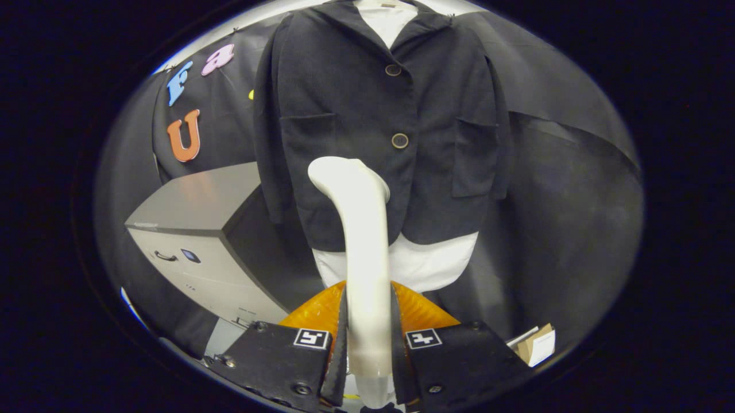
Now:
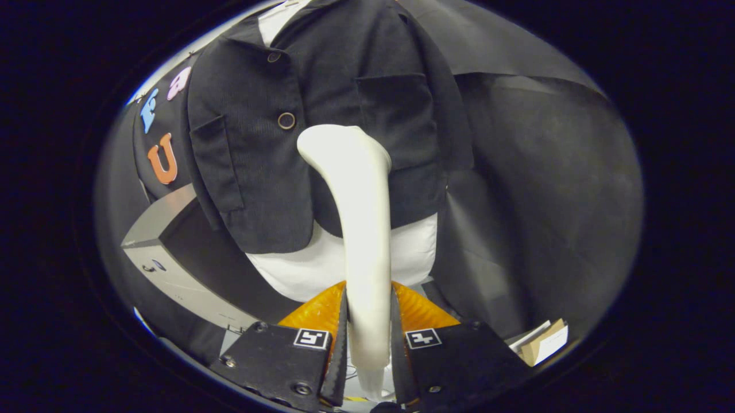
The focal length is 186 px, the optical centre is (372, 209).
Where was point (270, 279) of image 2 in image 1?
[329, 276]
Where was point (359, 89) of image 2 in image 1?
[458, 128]
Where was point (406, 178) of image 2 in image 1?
[470, 203]
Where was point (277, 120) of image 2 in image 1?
[391, 137]
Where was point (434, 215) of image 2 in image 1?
[476, 233]
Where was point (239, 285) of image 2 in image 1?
[279, 280]
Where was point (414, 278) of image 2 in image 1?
[446, 281]
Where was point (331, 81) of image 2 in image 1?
[439, 115]
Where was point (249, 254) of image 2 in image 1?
[318, 251]
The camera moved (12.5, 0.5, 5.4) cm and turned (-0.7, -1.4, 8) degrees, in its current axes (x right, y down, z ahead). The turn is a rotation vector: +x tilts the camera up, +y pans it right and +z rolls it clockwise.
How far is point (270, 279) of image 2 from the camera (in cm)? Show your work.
Same point in image 1: (329, 276)
Lens distortion: too large to triangulate
Depth by eye ≈ 27.4 cm
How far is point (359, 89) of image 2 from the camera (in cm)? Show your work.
Same point in image 1: (458, 128)
Lens distortion: too large to triangulate
Depth by eye ≈ 16.8 cm
